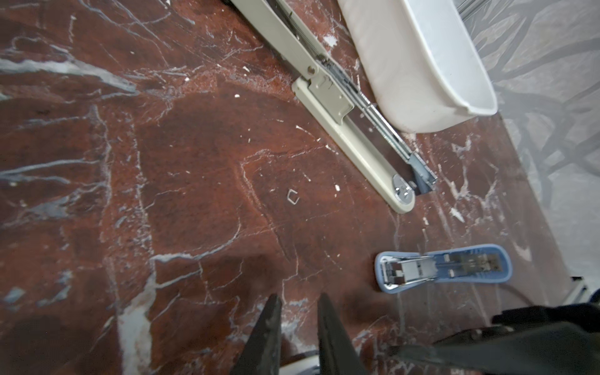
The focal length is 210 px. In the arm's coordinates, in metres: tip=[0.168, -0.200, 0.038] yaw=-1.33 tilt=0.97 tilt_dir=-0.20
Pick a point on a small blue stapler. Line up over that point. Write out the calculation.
Small blue stapler: at (444, 268)
Where the gripper would land: (268, 301)
Gap right in the picture ≈ 0.145 m
Gap up in the picture ≈ 0.018 m
Picture right, in the arm's axes = (cos(yaw), sin(yaw)) = (cos(-1.33), sin(-1.33)) = (0.238, -0.971)
Picture up, in the arm's axes = (-sin(yaw), cos(yaw)) = (0.971, 0.238)
Move = gap right × picture right + gap up × picture up = 0.145 × (0.238, -0.971) + 0.018 × (0.971, 0.238) = (0.052, -0.137) m
Goal = tip + move = (0.168, -0.200) + (0.052, -0.137) = (0.220, -0.337) m
Length of the move = √(0.052² + (-0.137)²) = 0.147 m
Already lined up (within 0.02 m)? 0.147 ≥ 0.02, so no
